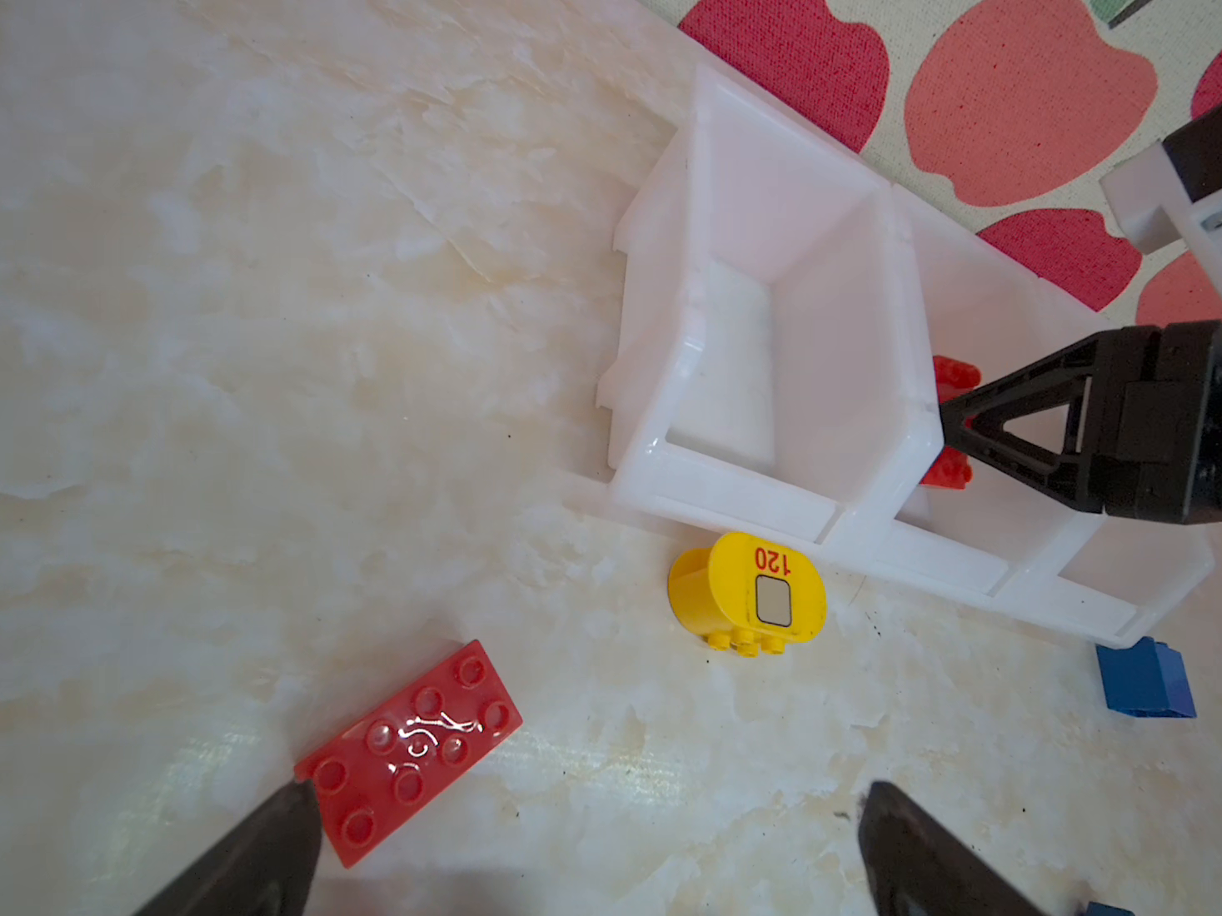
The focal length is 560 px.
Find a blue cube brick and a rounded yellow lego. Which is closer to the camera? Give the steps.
Blue cube brick: at (1146, 678), depth ≈ 35.7 cm
Rounded yellow lego: at (746, 591), depth ≈ 23.4 cm
Depths: 23.4 < 35.7
Closer to the camera: rounded yellow lego
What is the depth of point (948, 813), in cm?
28.6
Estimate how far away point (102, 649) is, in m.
0.166
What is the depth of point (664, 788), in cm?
22.6
